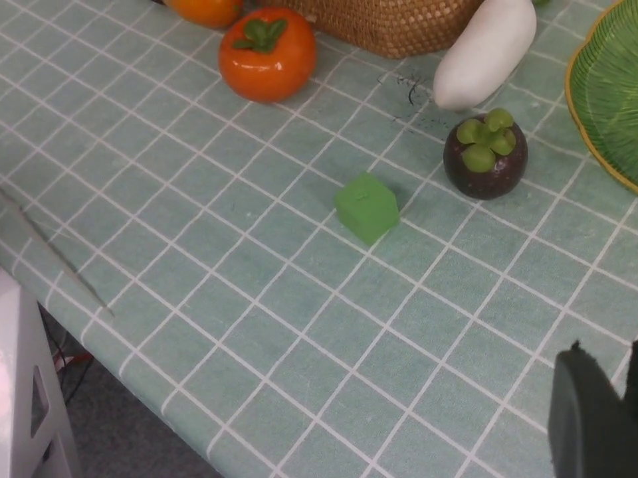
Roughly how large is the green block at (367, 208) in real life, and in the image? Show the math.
Physical size ≈ 4.6 cm
Opposite edges: (346, 184), (387, 230)
Apparent size = sqrt((387 - 346)^2 + (230 - 184)^2) = 62 px
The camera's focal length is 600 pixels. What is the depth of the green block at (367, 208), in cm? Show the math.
Distance from the camera = focal length * physical size / apparent size = 600 * 4.6 / 62 = 44.5 cm
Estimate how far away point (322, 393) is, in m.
0.410
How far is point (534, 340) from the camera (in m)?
0.408
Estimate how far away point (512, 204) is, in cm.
46.5
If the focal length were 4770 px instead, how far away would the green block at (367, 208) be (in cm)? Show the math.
Distance from the camera = focal length * physical size / apparent size = 4770 * 4.6 / 62 = 353.9 cm
